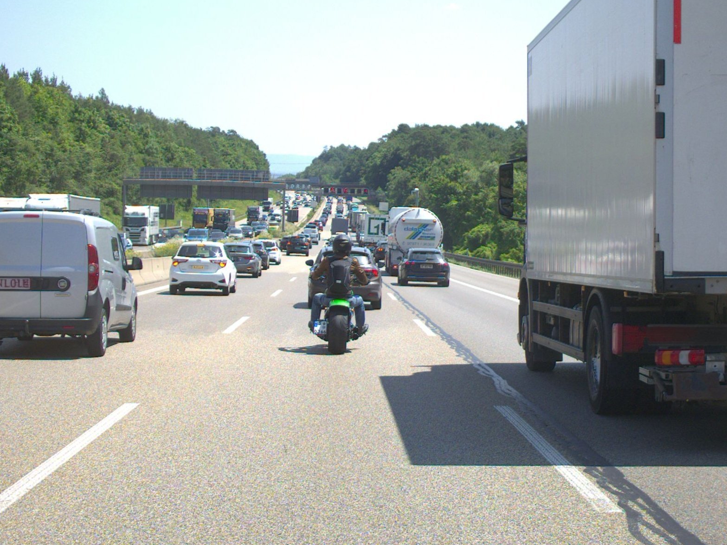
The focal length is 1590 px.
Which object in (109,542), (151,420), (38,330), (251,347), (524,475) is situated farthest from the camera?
(251,347)

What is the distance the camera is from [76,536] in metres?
8.24

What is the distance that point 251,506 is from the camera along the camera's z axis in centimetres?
915

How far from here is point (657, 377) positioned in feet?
43.3

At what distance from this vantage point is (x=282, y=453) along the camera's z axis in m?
11.5

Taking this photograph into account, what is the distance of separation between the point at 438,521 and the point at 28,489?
263 cm

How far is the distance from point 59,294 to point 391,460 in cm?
955

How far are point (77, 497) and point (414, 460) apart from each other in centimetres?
279

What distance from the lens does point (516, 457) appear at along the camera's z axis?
1139cm

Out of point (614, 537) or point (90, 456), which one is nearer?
point (614, 537)

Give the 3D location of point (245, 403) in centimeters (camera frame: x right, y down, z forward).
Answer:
(-110, 122, 1484)

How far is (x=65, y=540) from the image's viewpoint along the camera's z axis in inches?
317

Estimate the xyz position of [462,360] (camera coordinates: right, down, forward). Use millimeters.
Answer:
(1288, 1137, 20627)

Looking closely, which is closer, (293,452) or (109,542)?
(109,542)

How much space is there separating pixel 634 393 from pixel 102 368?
740 cm

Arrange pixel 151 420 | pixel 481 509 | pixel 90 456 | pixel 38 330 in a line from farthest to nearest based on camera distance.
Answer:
pixel 38 330
pixel 151 420
pixel 90 456
pixel 481 509

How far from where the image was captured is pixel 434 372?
62.2 ft

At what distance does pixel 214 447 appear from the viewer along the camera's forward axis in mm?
11689

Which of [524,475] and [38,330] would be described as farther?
[38,330]

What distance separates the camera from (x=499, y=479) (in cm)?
1042

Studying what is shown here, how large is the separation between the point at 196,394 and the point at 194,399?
1.87 ft

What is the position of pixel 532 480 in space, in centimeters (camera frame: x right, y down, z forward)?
(110, 134, 1030)

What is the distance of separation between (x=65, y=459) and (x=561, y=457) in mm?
3505
